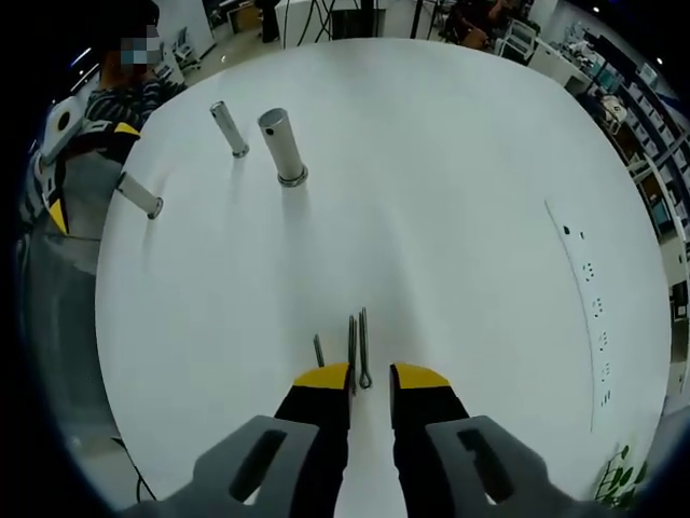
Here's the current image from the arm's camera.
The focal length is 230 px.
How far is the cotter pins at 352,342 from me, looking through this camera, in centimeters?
About 13.9 centimeters from the camera.
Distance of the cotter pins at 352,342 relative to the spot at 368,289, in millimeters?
Looks like 36 millimeters.
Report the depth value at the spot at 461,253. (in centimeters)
Looks like 15.8 centimeters.
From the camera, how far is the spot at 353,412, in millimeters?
125 millimeters.
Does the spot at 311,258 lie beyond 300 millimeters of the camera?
No
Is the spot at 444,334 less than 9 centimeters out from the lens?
No
